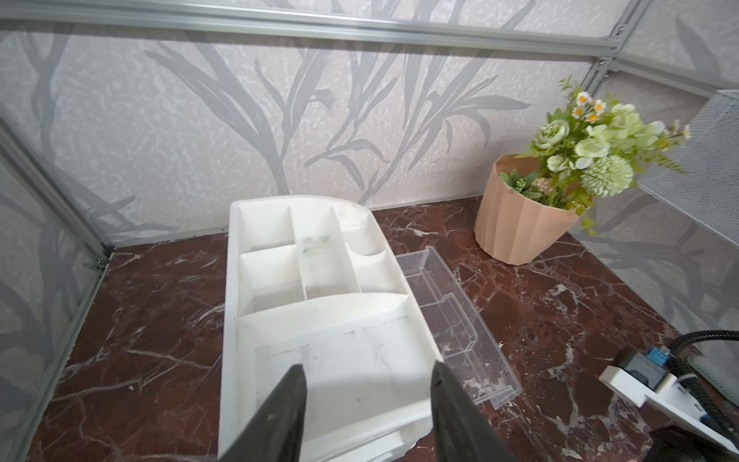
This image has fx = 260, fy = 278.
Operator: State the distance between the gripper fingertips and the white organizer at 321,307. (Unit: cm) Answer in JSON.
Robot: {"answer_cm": 14.3}
